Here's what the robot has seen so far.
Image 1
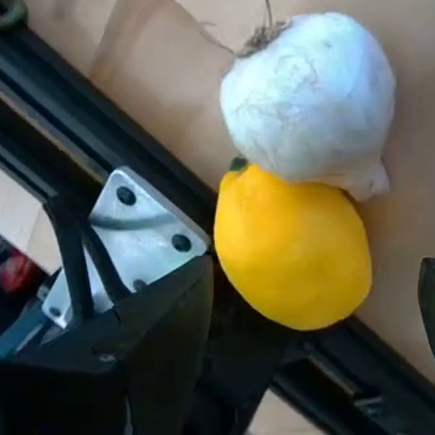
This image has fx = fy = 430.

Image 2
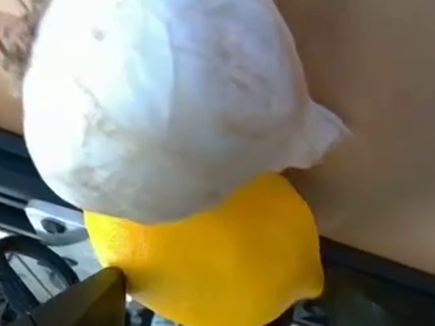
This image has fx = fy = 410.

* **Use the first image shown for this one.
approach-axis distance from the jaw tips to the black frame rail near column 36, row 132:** 99 mm
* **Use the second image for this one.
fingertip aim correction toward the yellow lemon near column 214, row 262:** left 5 mm and up 12 mm
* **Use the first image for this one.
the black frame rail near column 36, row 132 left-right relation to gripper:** left
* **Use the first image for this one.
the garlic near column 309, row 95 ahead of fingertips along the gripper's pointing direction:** 6 mm
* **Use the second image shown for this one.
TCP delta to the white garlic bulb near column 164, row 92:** left 13 mm, up 52 mm and back 46 mm
